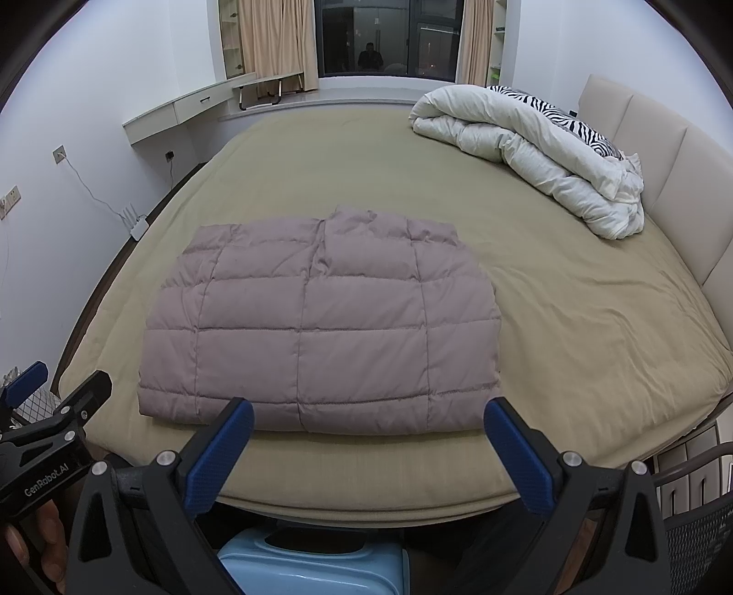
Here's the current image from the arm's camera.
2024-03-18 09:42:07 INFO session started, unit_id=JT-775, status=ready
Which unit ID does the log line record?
The log line records the unit ID JT-775.
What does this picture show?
A gripper camera's view of a bedroom at night, with a folded, quilted mauve item lying on a large bed.
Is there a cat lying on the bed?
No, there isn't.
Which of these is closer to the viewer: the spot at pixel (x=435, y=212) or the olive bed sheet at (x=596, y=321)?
the olive bed sheet at (x=596, y=321)
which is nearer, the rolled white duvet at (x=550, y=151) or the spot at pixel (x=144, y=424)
the spot at pixel (x=144, y=424)
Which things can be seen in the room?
Bed, quilted mauve item, white duvet, headboard, curtains, window, blue plastic object
